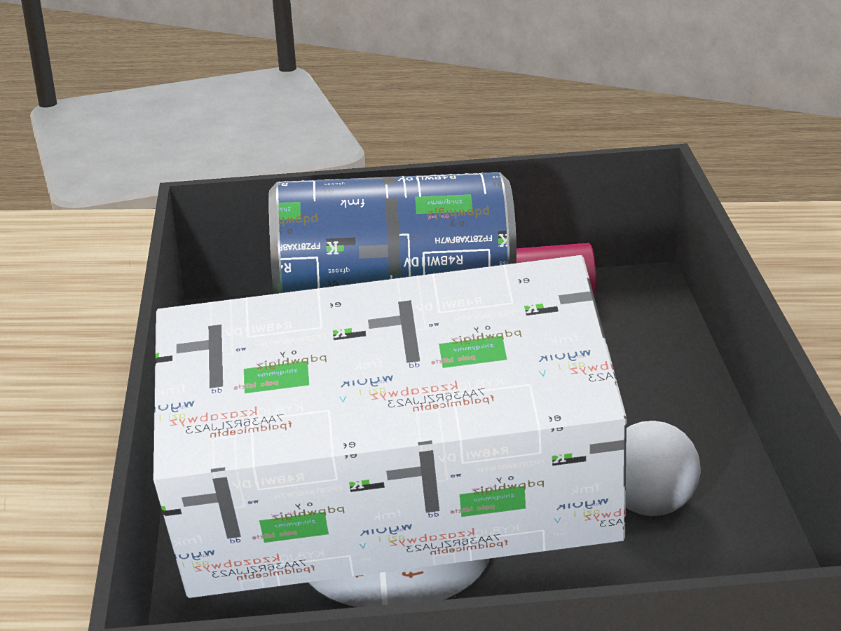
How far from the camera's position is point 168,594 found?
0.72 metres

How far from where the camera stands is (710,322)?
89.5cm

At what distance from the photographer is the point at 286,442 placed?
0.63 metres

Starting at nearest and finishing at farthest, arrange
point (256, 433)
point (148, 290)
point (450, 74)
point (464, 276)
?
point (256, 433), point (464, 276), point (148, 290), point (450, 74)

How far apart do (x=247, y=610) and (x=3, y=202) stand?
9.210 feet

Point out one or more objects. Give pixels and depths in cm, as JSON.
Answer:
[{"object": "ball", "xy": [659, 468], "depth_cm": 72.9}, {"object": "box", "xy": [387, 426], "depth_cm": 63.4}]

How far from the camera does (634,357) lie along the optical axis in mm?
879

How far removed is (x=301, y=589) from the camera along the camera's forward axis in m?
0.72

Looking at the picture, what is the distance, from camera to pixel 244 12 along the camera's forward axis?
13.783 feet

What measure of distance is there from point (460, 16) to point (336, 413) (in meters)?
3.35

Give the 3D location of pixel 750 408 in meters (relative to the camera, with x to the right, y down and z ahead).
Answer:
(0.163, 0.046, 0.820)

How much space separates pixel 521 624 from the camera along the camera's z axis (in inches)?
23.37

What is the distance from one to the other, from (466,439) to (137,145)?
72.77 inches

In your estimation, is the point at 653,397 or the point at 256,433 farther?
the point at 653,397

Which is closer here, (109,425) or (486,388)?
(486,388)

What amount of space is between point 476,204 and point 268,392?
21.1 centimetres

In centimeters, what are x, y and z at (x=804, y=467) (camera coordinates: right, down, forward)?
(16.8, 6.7, 72.7)

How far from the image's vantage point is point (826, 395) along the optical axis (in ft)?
2.30
